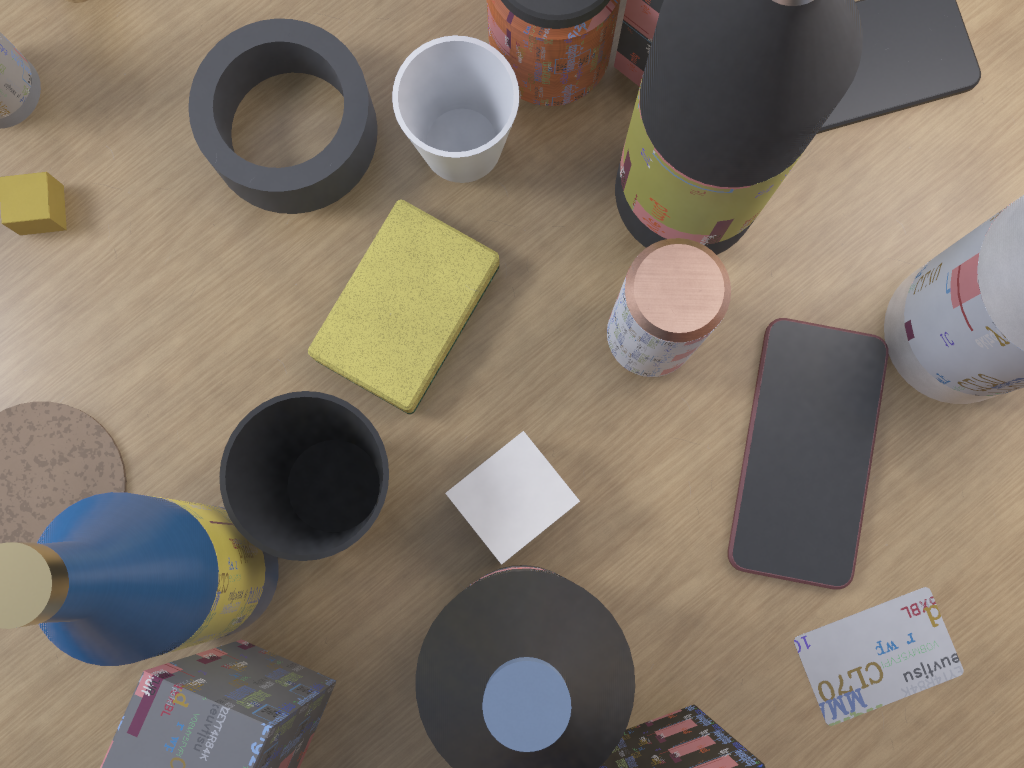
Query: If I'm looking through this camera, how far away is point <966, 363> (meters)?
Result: 0.660
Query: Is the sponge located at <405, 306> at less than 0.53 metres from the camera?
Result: No
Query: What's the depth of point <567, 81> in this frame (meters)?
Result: 0.732
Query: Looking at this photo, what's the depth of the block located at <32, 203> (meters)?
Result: 0.739
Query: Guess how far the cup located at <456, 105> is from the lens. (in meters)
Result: 0.767
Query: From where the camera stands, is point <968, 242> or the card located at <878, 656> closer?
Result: point <968, 242>
